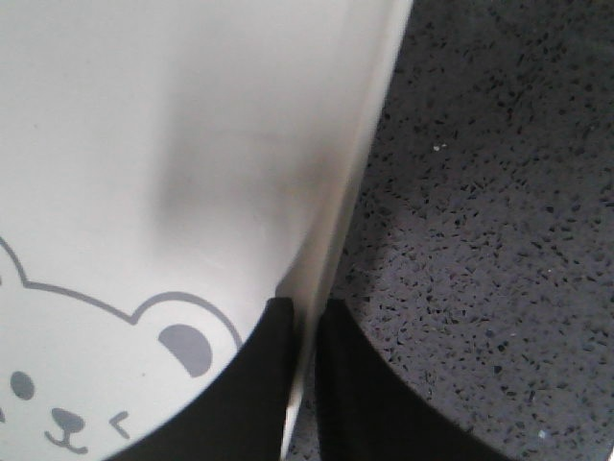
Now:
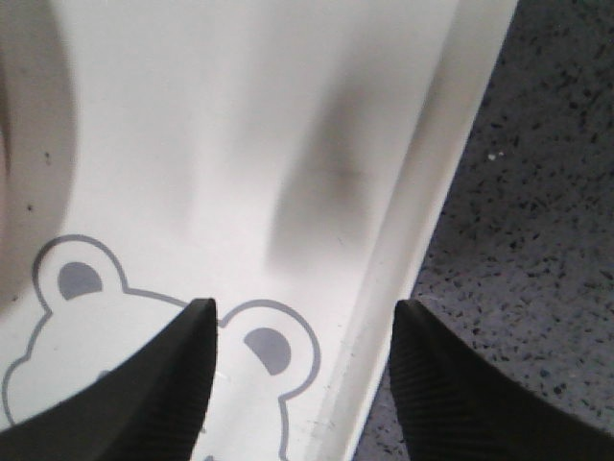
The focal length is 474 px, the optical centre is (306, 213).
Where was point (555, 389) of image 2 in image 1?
[499, 347]
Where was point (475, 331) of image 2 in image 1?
[428, 298]
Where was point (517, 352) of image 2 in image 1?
[465, 315]
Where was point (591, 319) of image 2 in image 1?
[526, 283]
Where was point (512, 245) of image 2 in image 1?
[456, 222]
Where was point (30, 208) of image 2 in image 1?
hidden
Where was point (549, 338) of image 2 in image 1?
[491, 302]
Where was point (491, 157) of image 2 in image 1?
[436, 148]
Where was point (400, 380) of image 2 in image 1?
on the gripper
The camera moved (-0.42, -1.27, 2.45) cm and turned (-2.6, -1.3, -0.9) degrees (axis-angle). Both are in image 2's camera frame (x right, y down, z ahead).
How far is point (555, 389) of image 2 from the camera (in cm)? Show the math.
Same point in image 1: (499, 347)
Lens distortion: small
Corrected for the turn = (499, 347) rotated by (2.6, 1.3, 0.9) degrees = (507, 328)
Shift in y = 328 - 389 = -61 px
Pixels from centre = 328 - 213 = 115 px
Depth = (focal length * move down - pixels from centre * move ahead) / shift = (474 * (-1.27) - 115 * 2.45) / (-61) = (-601.98 - 281.75) / (-61) = -883.73 / (-61) = 14.5 cm
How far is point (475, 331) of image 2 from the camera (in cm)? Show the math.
Same point in image 1: (428, 298)
Lens distortion: small
Corrected for the turn = (428, 298) rotated by (2.6, 1.3, 0.9) degrees = (437, 278)
Shift in y = 278 - 331 = -53 px
Pixels from centre = 278 - 213 = 65 px
Depth = (focal length * move down - pixels from centre * move ahead) / shift = (474 * (-1.27) - 65 * 2.45) / (-53) = (-601.98 - 159.25) / (-53) = -761.23 / (-53) = 14.4 cm
